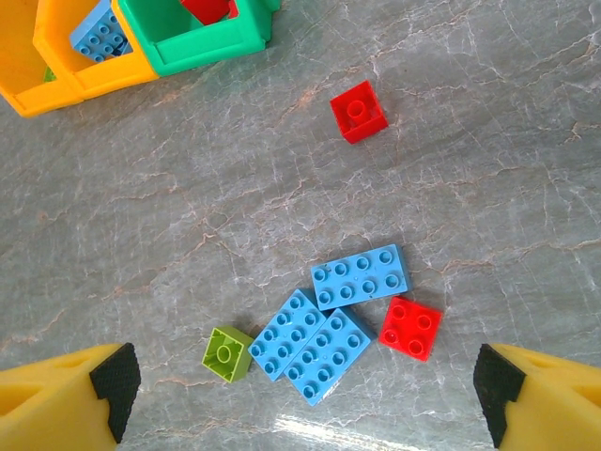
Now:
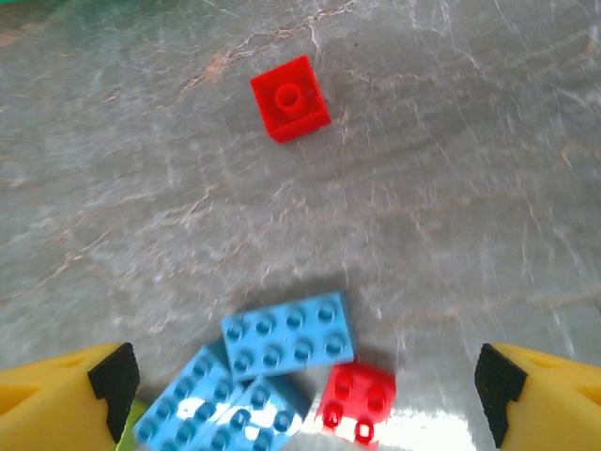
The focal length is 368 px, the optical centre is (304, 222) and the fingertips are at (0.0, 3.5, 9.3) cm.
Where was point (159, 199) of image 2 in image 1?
[267, 191]
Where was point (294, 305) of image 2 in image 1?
[362, 253]
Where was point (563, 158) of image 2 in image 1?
[574, 133]
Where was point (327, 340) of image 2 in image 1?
[386, 277]
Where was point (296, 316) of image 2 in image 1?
[363, 260]
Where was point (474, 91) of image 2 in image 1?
[497, 92]
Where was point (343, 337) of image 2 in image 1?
[399, 275]
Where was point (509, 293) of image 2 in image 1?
[535, 242]
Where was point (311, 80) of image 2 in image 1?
[372, 96]
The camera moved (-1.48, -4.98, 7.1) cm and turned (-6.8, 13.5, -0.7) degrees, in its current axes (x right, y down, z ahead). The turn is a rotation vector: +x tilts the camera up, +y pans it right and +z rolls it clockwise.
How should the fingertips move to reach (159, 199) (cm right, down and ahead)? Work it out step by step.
Same point in image 1: (267, 191)
Lens distortion: small
Corrected for the turn = (267, 191) rotated by (6.8, -13.5, 0.7) degrees = (175, 142)
Disparity in y = 142 - 199 = -57 px
Pixels from centre = 142 - 222 = -80 px
Depth = (focal length * move down - pixels from centre * move ahead) / disparity = (368 * (-4.98) - (-80) * 7.1) / (-57) = (-1832.64 - (-568)) / (-57) = -1264.64 / (-57) = 22.2 cm
Right of the camera = (x - centre x) * depth / focal length = (159 - 304) * 22.2 / 368 = -8.7 cm
Down from the camera = (y - centre y) * depth / focal length = (199 - 222) * 22.2 / 368 = -1.4 cm
Offset = (right, down, depth) - fingertips = (-8.7, -1.4, 22.2) - (0.0, 3.5, 9.3) = (-8.7, -4.9, 12.9) cm
Would closing now pinch that exact spot? no
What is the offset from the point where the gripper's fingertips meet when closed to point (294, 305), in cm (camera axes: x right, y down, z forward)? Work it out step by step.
Same point in image 1: (362, 253)
Lens distortion: small
Corrected for the turn = (362, 253) rotated by (6.8, -13.5, 0.7) degrees = (275, 209)
Disparity in y = 209 - 305 = -96 px
Pixels from centre = 209 - 222 = -13 px
Depth = (focal length * move down - pixels from centre * move ahead) / disparity = (368 * (-4.98) - (-13) * 7.1) / (-96) = (-1832.64 - (-92.3)) / (-96) = -1740.34 / (-96) = 18.1 cm
Right of the camera = (x - centre x) * depth / focal length = (294 - 304) * 18.1 / 368 = -0.5 cm
Down from the camera = (y - centre y) * depth / focal length = (305 - 222) * 18.1 / 368 = 4.1 cm
Offset = (right, down, depth) - fingertips = (-0.5, 4.1, 18.1) - (0.0, 3.5, 9.3) = (-0.5, 0.6, 8.8) cm
Would closing now pinch that exact spot? no
